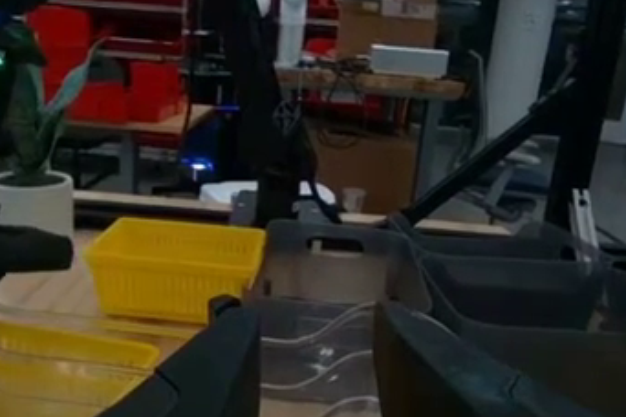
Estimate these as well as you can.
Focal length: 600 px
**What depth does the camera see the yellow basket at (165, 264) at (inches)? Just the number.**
20.7

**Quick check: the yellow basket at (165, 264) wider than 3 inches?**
Yes.

